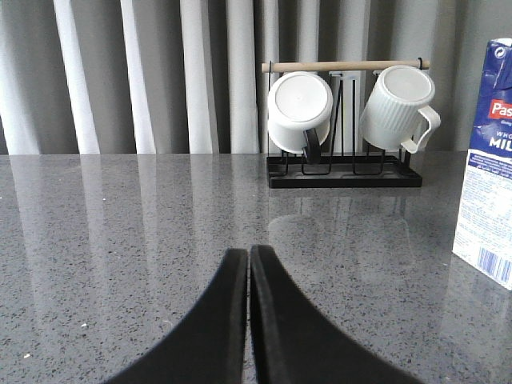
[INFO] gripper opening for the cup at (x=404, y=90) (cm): 9.5
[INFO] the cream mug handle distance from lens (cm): 50.4
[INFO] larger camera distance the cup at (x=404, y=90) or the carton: cup
